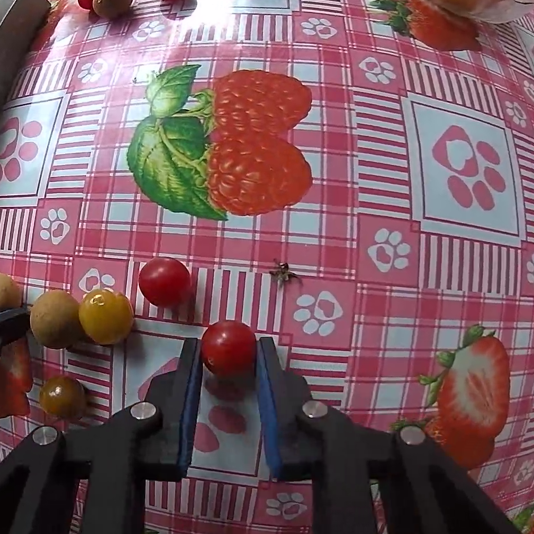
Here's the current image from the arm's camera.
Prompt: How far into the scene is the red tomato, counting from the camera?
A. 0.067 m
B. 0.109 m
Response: B

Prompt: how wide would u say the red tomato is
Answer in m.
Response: 0.019 m.

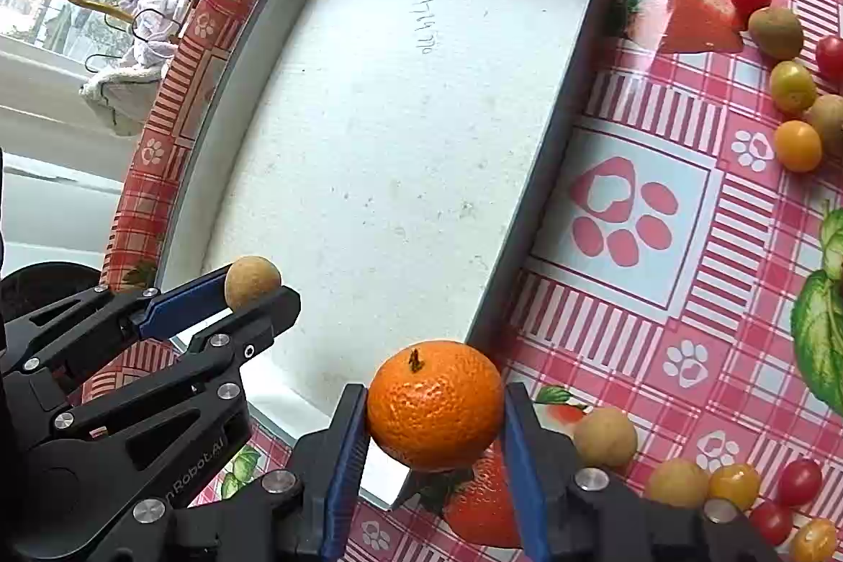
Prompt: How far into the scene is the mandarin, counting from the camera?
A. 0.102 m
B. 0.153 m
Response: A

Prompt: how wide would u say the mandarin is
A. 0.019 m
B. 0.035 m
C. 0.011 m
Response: B

